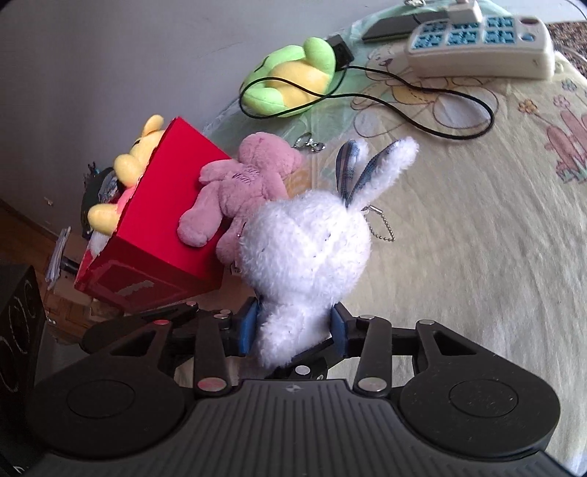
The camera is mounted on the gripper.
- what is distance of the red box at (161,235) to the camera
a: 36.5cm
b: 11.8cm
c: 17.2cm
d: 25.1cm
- d
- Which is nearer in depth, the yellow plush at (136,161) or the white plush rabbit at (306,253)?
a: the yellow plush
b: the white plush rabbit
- b
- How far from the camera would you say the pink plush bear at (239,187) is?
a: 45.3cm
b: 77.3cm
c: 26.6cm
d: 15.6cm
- c
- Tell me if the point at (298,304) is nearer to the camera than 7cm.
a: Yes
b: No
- b
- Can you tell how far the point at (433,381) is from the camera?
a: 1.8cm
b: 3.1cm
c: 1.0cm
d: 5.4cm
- d
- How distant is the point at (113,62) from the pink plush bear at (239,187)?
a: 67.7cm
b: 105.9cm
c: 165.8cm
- a
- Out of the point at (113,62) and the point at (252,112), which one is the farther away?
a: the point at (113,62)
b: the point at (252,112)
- a
